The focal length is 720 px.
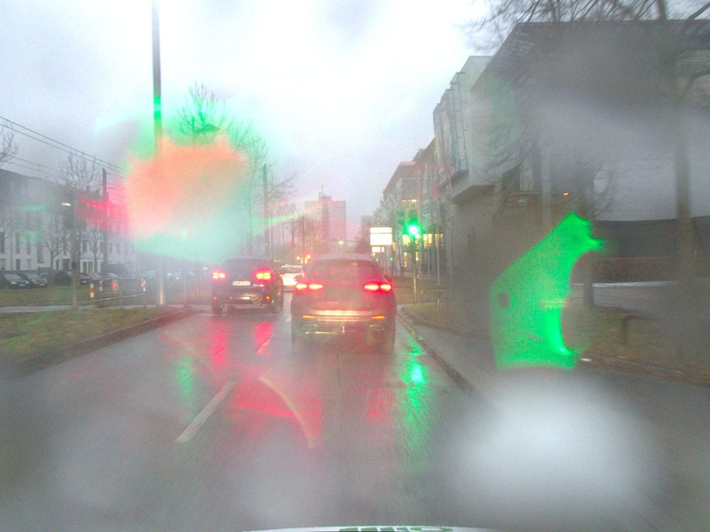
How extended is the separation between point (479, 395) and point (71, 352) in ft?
22.3

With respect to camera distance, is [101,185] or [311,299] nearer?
[311,299]

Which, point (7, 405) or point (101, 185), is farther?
point (101, 185)

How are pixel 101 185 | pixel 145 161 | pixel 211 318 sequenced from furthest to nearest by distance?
pixel 101 185, pixel 145 161, pixel 211 318

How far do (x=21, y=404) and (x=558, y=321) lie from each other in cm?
1083

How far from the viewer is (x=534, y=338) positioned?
12.1 meters

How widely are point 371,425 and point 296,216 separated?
3501 millimetres

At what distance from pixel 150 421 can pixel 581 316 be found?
1142 cm

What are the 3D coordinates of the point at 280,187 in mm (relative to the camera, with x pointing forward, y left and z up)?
(46988, 4899, 4910)

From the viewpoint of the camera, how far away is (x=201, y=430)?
21.6ft

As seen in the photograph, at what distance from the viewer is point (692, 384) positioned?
8.06 metres

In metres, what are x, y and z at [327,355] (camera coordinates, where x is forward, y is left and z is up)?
(11.78, 0.45, -1.40)

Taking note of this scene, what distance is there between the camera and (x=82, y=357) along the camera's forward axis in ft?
37.5

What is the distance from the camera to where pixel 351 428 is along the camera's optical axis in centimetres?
1173

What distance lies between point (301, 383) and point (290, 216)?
263 cm

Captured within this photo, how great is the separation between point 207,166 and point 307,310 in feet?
76.9

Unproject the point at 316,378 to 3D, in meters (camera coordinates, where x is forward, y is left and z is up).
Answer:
(11.75, 0.63, -1.76)

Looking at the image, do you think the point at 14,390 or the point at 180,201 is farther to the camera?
the point at 180,201

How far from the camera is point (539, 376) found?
9283 mm

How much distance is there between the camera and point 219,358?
11254 mm

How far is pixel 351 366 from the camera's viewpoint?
1175cm

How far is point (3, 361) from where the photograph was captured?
961 cm

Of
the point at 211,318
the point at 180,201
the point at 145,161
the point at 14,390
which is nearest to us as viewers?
the point at 14,390
